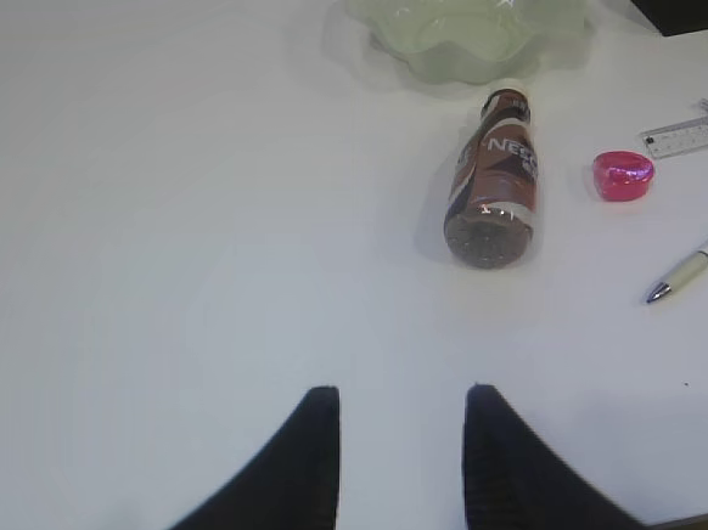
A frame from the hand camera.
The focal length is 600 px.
[request] In this wrist-cam shot, is the bottle at (488, 225) on the left or the right side of the fingers? Tell me briefly.
[reply] The bottle at (488, 225)? right.
[request] Going 40 centimeters along the direction the fingers point: short of the bottle at (488, 225) still?
[reply] Nope.
